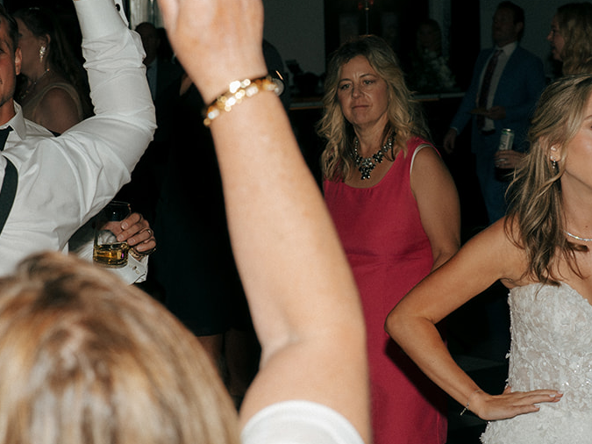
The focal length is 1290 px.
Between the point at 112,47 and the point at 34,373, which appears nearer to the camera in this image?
the point at 34,373

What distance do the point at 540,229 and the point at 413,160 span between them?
0.80 meters

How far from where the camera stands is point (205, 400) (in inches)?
32.9

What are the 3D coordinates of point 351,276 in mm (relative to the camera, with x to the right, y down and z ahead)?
(46, 46, 1071)

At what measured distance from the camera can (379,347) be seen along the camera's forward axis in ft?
11.5

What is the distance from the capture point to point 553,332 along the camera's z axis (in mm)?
2761

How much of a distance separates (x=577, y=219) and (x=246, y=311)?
7.61ft

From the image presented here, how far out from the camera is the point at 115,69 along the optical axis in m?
2.12

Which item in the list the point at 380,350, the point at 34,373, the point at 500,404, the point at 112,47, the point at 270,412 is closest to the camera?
the point at 34,373

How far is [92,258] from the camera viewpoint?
287 centimetres

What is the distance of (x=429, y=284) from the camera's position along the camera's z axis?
2.89 meters

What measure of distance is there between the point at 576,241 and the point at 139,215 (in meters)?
0.97

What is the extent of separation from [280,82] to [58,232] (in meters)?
0.98

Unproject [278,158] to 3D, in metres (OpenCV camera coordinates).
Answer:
(-0.01, -0.05, 1.07)

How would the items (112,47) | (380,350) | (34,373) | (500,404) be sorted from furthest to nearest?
(380,350) > (500,404) > (112,47) > (34,373)

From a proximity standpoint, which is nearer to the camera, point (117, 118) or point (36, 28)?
point (117, 118)

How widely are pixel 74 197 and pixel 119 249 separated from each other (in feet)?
2.38

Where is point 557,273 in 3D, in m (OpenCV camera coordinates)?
(0.57, 0.11, 2.80)

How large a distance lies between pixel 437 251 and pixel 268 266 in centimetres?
249

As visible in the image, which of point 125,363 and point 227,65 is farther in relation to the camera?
point 227,65

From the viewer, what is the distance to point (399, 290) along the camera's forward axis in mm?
3594

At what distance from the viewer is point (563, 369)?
2762 millimetres

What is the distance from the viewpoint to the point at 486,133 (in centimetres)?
890
